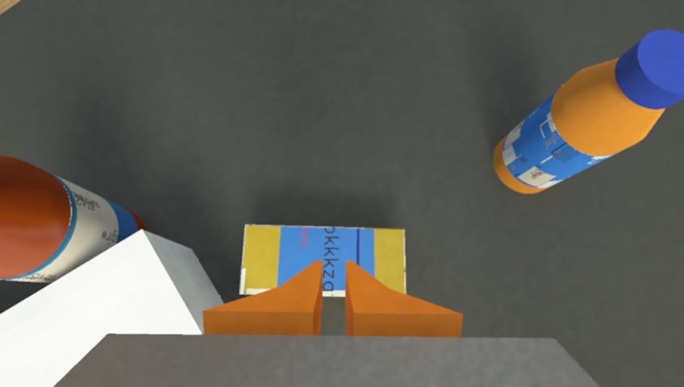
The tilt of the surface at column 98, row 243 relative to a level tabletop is 90 deg.
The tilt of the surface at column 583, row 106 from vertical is 21 deg.
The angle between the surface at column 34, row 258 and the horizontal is 90 deg.
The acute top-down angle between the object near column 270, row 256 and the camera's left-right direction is 1 deg.
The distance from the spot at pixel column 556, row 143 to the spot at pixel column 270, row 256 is 16.6 centimetres.
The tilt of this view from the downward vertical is 15 deg.
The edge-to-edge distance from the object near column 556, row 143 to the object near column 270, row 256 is 8.6 centimetres.
